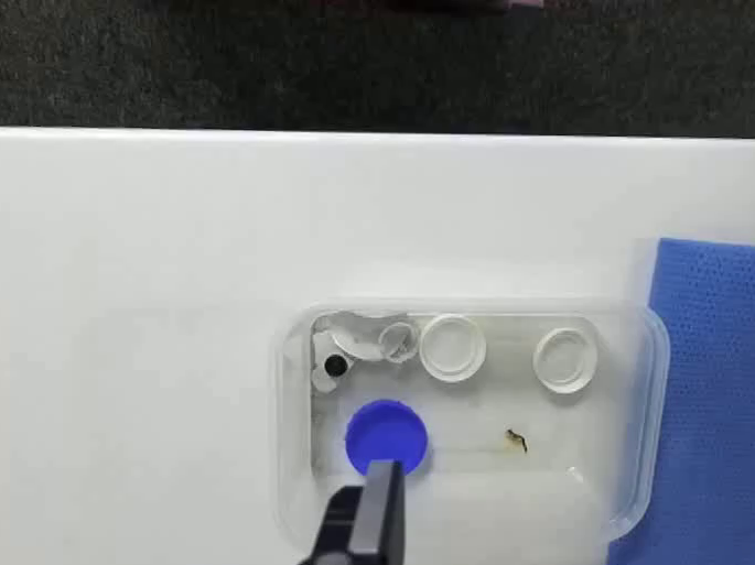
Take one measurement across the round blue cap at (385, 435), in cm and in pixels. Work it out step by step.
Actual span ≈ 3.8 cm
Edge pixels: (345, 437), (426, 435)
Apparent span = √((426 - 345)² + (437 - 435)²) = 81 px
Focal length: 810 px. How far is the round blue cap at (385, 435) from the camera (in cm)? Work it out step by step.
Depth = focal length × actual span / apparent span = 810 × 3.8 / 81 = 38.0 cm
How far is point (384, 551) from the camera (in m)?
0.125
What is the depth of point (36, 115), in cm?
100.7
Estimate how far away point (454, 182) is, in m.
0.357
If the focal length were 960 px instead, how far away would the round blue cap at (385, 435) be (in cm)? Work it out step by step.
Depth = focal length × actual span / apparent span = 960 × 3.8 / 81 = 45.0 cm
